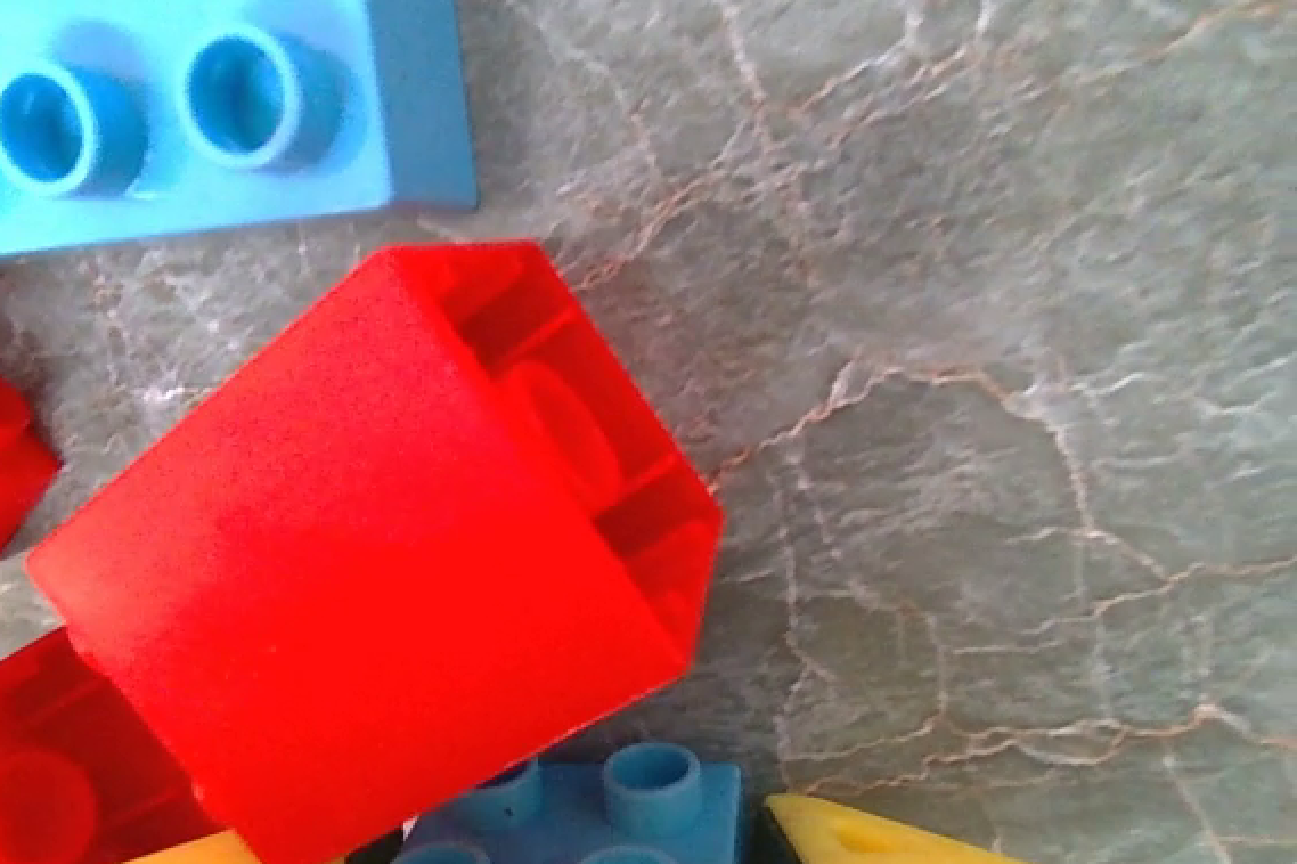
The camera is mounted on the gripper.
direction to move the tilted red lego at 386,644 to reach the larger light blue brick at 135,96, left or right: left
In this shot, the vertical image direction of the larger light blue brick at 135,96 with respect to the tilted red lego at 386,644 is up.
